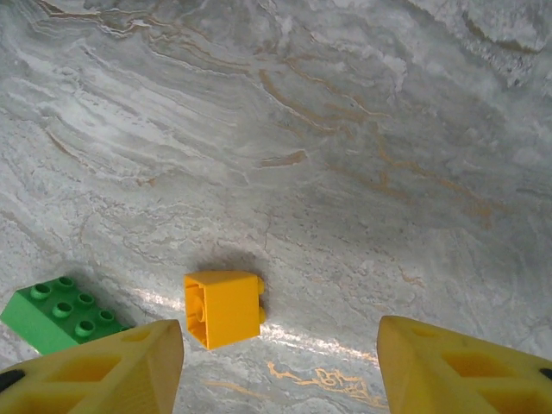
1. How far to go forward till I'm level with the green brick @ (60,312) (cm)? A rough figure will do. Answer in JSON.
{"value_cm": 7}
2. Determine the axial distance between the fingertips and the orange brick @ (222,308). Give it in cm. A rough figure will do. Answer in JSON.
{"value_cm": 6}
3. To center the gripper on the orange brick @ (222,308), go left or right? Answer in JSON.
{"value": "left"}
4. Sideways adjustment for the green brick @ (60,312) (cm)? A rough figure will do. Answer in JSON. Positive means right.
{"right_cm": -11}
